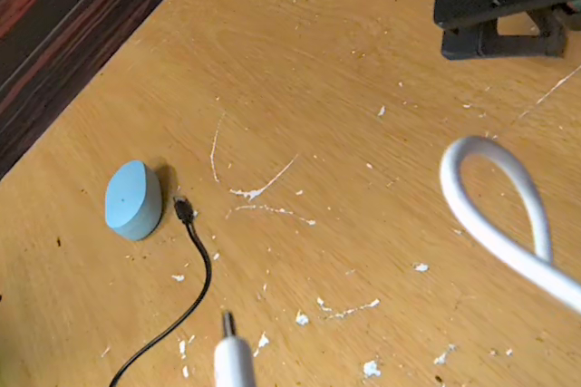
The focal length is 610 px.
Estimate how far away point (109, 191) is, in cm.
46.9
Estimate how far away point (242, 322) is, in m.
0.35
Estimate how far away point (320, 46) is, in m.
0.46
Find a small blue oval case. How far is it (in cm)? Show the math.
Position in the image: (136, 195)
Opposite edges: (134, 160), (134, 240)
Size in the image = 240 - 160 = 80 px
Physical size ≈ 5.8 cm
Depth = focal length · physical size / size in the image = 610 · 5.8 / 80 = 44.2 cm
